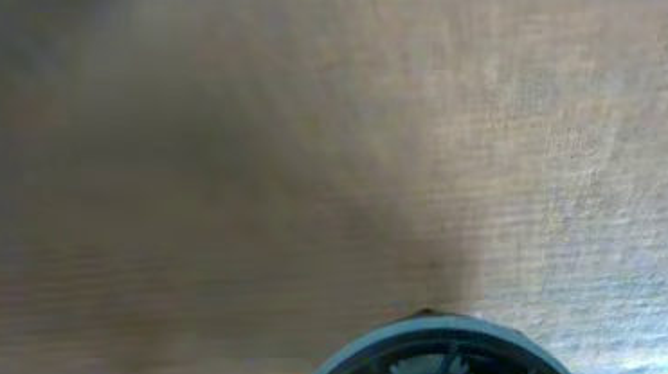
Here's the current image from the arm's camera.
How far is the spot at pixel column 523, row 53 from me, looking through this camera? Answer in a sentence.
Its depth is about 0.134 m.
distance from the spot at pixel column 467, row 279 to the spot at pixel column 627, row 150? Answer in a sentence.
They're about 0.048 m apart.
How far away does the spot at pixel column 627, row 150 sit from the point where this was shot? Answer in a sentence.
I'd say 0.127 m.
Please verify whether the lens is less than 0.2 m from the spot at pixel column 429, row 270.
Yes
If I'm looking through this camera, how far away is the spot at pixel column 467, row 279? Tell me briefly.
0.131 m, roughly.
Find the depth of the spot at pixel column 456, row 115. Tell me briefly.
0.135 m or so.
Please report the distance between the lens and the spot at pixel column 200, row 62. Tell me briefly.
0.146 m.
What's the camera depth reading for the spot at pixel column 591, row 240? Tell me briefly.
Around 0.127 m.
